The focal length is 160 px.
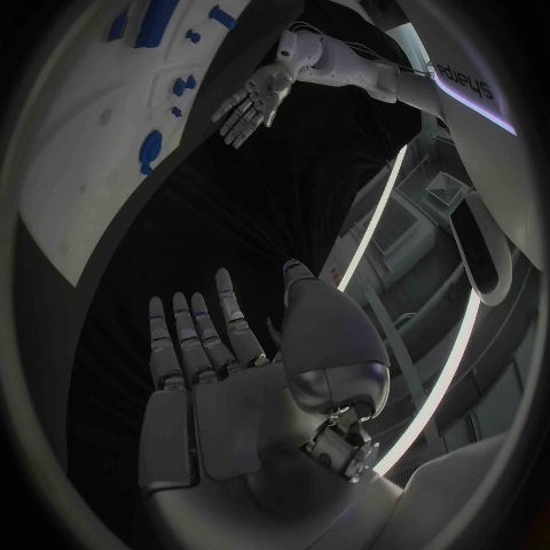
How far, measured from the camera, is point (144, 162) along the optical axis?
0.732 feet

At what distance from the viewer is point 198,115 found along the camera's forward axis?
13.31 inches

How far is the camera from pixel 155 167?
298 mm

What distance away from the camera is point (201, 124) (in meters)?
0.396

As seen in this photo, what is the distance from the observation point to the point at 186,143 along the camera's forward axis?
39.5 cm
